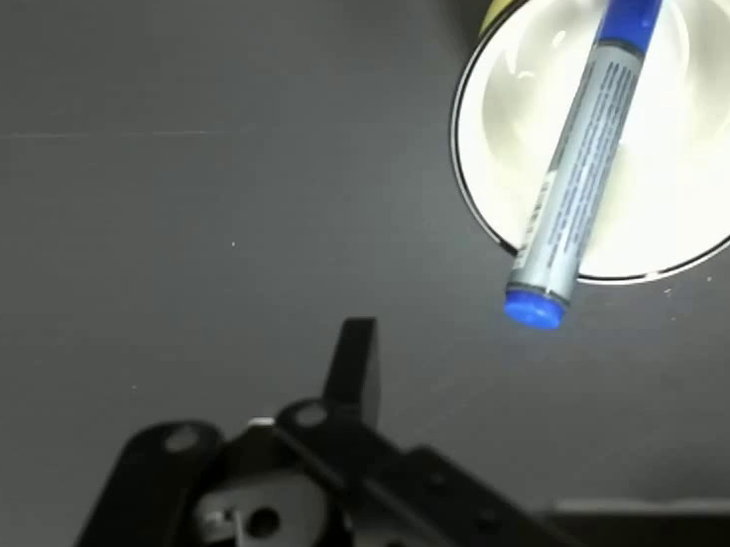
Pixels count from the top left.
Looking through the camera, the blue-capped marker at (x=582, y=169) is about 19.4cm away.
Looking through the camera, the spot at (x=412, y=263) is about 32.8cm away.
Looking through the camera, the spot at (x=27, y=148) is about 32.9cm away.
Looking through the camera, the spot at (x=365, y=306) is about 34.5cm away.
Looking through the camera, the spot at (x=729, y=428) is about 34.8cm away.
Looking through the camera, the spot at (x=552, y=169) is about 20.1cm away.
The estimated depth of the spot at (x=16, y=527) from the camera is 48.1cm.
